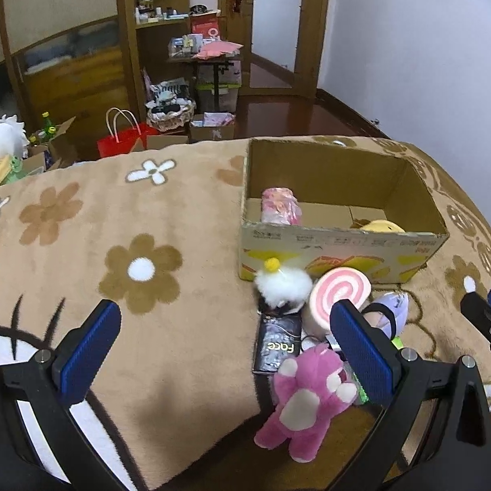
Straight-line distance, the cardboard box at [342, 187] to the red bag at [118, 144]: seventy-nine centimetres.
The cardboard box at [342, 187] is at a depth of thirty-five centimetres.
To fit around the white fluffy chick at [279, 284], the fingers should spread six centimetres.
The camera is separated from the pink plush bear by eighteen centimetres.
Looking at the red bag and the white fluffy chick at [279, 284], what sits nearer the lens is the white fluffy chick.
